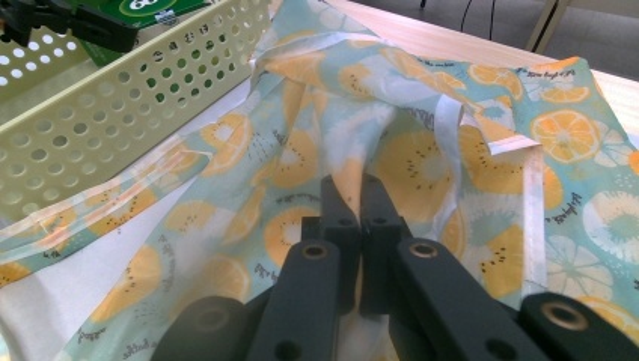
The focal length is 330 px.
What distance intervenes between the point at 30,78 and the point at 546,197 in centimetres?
49.7

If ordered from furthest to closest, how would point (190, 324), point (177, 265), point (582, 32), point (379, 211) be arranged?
point (582, 32) → point (177, 265) → point (379, 211) → point (190, 324)

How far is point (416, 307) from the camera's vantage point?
0.060 m

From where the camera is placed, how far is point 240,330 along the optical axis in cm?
5.3

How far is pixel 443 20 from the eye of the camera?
1560 millimetres

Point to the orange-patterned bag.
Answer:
[421,158]

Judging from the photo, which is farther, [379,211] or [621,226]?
[621,226]

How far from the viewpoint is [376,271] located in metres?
0.079

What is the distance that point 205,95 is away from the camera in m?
0.299

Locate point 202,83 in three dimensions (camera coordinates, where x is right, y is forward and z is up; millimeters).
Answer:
(-103, 289, 86)

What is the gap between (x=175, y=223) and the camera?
19.3cm

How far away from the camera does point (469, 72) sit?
11.61 inches

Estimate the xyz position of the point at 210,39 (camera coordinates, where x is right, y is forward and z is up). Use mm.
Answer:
(-90, 271, 117)

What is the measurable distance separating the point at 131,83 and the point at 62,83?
0.193m

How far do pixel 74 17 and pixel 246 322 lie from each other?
0.883 feet

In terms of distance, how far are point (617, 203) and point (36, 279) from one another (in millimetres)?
393

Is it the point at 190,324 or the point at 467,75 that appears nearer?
the point at 190,324

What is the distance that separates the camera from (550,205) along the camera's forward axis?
0.711 feet
